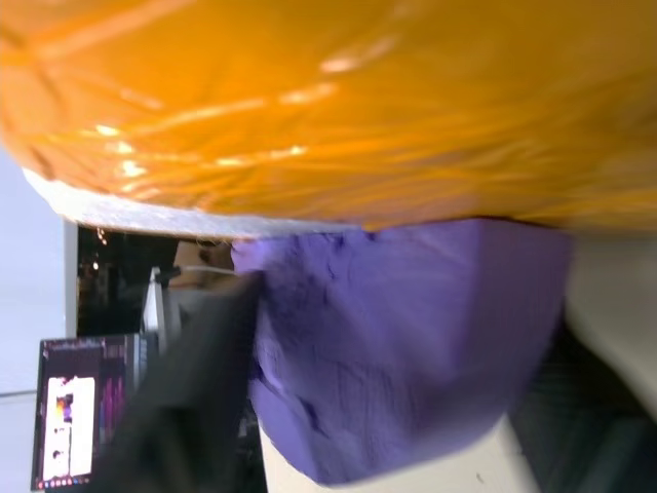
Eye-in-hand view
Query: distance camera the point at (174, 411)
[A] 0.121m
[B] 0.067m
[C] 0.020m
[D] 0.037m
Result: [B] 0.067m
Query: Find the distance between the point at (557, 204) and the camera.
[A] 0.090m
[B] 0.064m
Result: [B] 0.064m
Query: the camera and the point at (394, 394) more than 0.1m apart?
[A] No
[B] Yes
Result: [A] No
Query: Now find how far the point at (174, 411) is from the point at (329, 451).
[A] 0.058m
[B] 0.032m
Result: [B] 0.032m
Query: the depth at the point at (364, 372)?
[A] 0.107m
[B] 0.239m
[C] 0.071m
[D] 0.160m
Result: [C] 0.071m
Query: I'd like the distance from the camera to the point at (380, 220).
[A] 0.067m
[B] 0.144m
[C] 0.032m
Result: [A] 0.067m
Query: What's the depth of the point at (481, 416) in this frame?
[A] 0.036m
[B] 0.069m
Result: [B] 0.069m
